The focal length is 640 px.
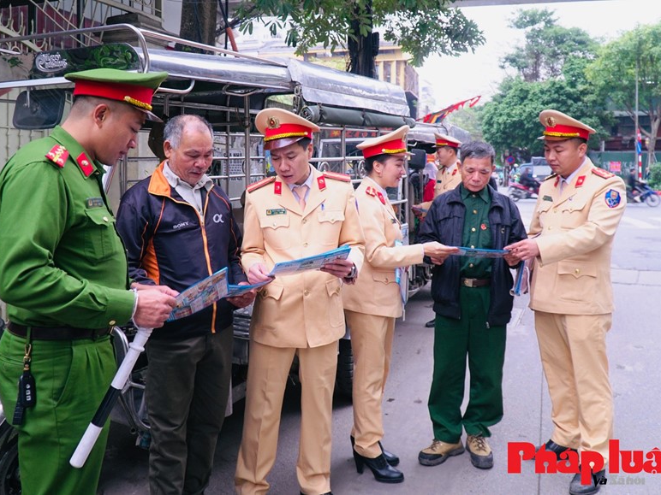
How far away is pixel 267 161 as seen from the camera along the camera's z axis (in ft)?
23.0

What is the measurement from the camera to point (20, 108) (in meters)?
3.38

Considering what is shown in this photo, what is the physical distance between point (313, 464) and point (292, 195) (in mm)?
1394

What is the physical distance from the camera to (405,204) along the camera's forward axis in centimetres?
675

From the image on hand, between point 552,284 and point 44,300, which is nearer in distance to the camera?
point 44,300

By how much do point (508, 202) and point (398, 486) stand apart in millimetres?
1814

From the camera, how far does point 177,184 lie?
2.95 meters

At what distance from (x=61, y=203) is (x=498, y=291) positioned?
8.45 ft

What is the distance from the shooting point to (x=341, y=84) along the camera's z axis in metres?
4.93

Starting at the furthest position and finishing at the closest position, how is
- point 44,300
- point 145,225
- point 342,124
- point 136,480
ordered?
point 342,124, point 136,480, point 145,225, point 44,300

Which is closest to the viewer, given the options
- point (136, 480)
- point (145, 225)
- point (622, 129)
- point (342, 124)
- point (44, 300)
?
point (44, 300)

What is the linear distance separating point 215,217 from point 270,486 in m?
1.55

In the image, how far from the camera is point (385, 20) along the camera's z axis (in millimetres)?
9727

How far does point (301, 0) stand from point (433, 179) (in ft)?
8.69

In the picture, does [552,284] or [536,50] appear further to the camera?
[536,50]

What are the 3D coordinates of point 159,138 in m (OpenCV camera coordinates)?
(-1.20, -0.77, 4.46)

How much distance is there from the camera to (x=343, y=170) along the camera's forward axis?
549 cm

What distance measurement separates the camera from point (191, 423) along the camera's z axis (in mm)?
3117

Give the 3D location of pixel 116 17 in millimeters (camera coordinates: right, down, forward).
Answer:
(-2240, -2406, 6630)

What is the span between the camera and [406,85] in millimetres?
49579

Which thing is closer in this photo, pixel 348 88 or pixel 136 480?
pixel 136 480

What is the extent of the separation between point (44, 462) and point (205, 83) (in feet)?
8.74

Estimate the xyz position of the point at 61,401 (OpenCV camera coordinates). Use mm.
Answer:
(-905, 518, 2131)
